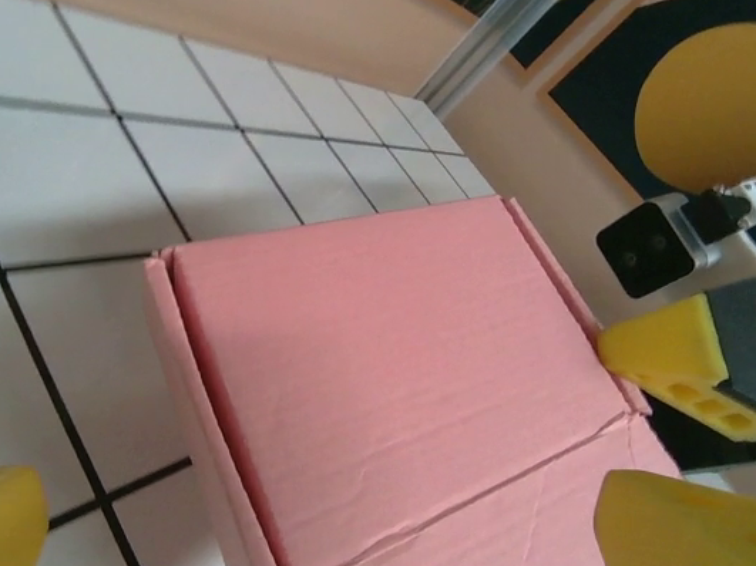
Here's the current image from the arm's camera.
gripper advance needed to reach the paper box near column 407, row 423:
0.066 meters
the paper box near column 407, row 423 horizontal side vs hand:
Right
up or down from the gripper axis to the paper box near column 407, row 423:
Down
